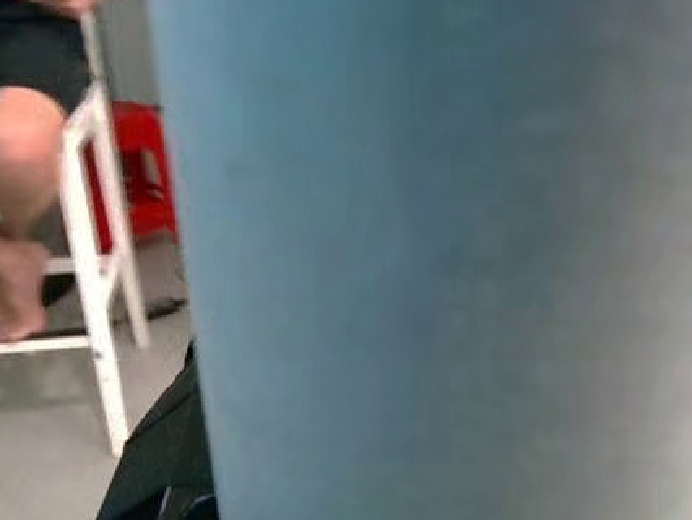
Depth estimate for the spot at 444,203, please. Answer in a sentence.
From where the picture was taken, the spot at 444,203 is about 4.3 centimetres away.
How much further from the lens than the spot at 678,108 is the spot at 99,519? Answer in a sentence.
From the viewpoint, the spot at 99,519 is farther than the spot at 678,108 by approximately 2.6 centimetres.
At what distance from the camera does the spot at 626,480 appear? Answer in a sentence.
The camera is separated from the spot at 626,480 by 5.4 centimetres.
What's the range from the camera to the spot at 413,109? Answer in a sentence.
The distance between the lens and the spot at 413,109 is 4.0 centimetres.
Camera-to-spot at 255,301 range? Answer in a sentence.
The spot at 255,301 appears at a camera distance of 5.1 centimetres.
